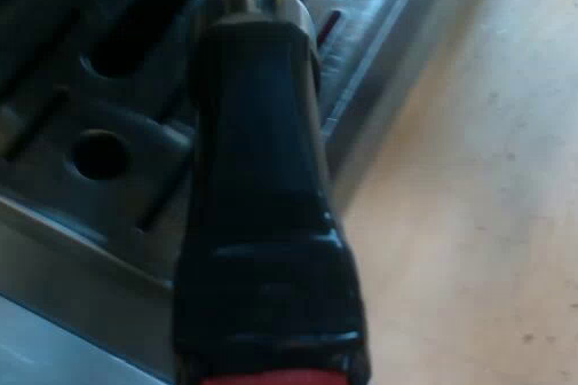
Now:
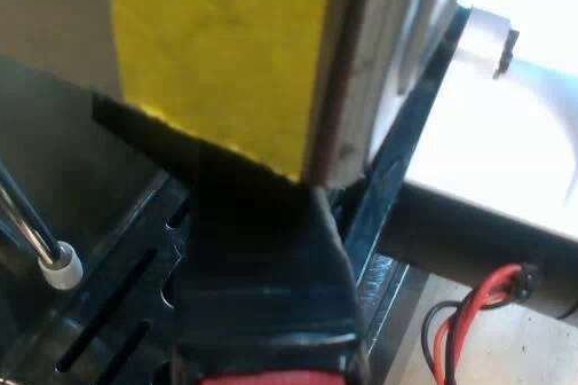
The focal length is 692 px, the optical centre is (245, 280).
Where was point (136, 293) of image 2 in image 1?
[54, 58]
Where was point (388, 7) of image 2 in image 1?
out of view
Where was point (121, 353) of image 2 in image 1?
[33, 122]
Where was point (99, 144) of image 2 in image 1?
out of view
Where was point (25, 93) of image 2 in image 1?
out of view
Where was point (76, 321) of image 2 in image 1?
out of view
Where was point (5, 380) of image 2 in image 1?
out of view
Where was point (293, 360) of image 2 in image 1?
moved
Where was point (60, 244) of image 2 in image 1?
out of view
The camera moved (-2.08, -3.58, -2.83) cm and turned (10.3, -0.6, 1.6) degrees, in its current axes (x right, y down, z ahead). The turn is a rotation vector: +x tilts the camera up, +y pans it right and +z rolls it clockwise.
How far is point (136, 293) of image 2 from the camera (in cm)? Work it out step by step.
Match in image 1: (54, 58)
Lens distortion: small
Without the rotation = (54, 58) rotated by (-10.3, 0.6, -1.6) degrees = (65, 194)
Shift in y = 194 - 293 = -99 px
Pixels from centre = 194 - 280 = -86 px
Depth = (focal length * move down - pixels from centre * move ahead) / shift = (692 * (-3.58) - (-86) * (-2.83)) / (-99) = (-2477.36 - 243.38) / (-99) = -2720.74 / (-99) = 27.5 cm
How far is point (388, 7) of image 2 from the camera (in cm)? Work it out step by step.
Match in image 1: out of view, so can't triangulate
Depth by eye ≈ 7.0 cm
